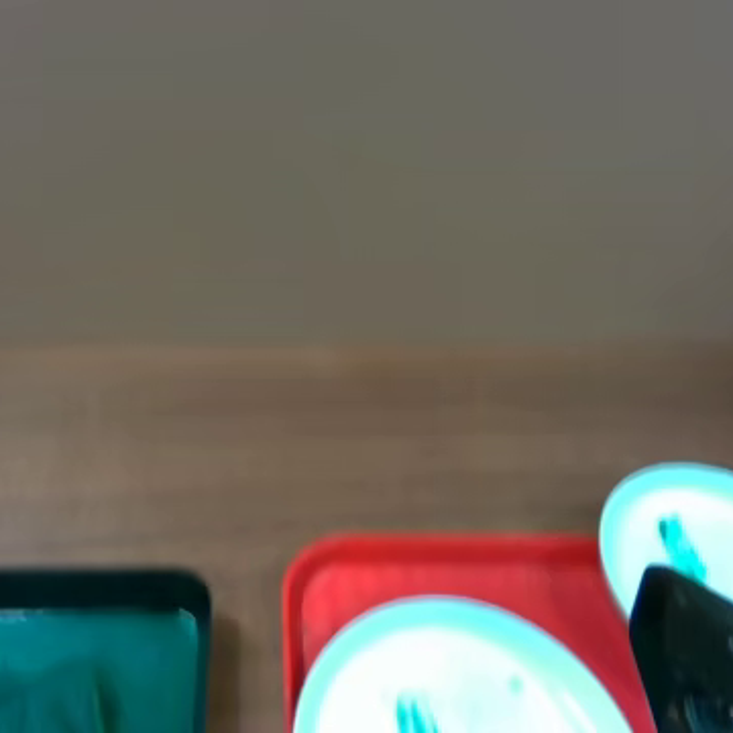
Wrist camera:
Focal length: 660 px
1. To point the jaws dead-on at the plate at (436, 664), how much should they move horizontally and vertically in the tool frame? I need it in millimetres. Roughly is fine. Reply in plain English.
Aiming the tool tip at the plate at (436, 664) without moving forward requires 79 mm to the right and 261 mm down.
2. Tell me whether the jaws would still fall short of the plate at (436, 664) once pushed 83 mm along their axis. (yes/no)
yes
